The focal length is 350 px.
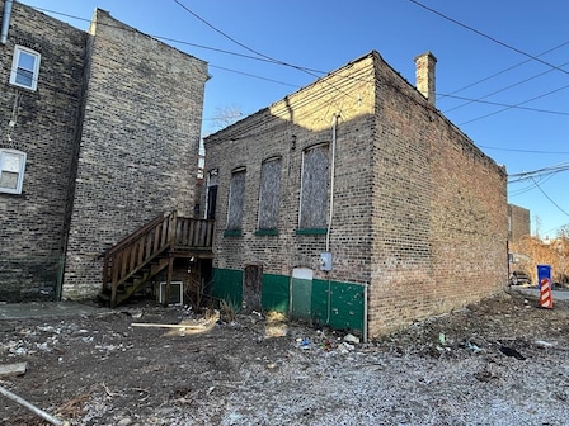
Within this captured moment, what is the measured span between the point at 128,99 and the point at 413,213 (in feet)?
32.7

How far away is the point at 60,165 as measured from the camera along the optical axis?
38.8 ft

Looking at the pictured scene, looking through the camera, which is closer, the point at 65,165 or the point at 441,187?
the point at 441,187

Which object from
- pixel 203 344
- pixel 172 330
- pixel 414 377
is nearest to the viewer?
pixel 414 377

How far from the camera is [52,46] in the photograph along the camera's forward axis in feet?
39.1

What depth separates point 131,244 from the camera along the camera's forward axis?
1082cm

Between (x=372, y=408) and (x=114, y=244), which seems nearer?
(x=372, y=408)

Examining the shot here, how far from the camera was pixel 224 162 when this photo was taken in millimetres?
11945

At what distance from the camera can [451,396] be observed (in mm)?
4240

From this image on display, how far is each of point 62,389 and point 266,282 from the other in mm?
5083

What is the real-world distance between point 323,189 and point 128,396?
5.41m

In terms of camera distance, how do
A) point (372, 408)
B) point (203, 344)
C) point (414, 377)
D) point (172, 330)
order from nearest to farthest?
1. point (372, 408)
2. point (414, 377)
3. point (203, 344)
4. point (172, 330)

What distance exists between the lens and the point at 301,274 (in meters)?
8.17

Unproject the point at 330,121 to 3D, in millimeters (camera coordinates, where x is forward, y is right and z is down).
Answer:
(8145, 1110, -2137)

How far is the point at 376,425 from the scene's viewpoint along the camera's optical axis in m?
3.58

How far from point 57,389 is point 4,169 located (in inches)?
352

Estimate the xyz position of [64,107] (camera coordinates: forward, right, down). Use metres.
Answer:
(12.01, -6.97, -3.39)

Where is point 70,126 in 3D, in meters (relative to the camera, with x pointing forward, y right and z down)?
(12.06, -6.81, -2.80)

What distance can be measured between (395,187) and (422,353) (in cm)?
339

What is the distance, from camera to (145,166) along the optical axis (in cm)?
1249

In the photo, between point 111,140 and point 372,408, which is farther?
point 111,140

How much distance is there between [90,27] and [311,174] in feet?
30.8

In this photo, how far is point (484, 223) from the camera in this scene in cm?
1127
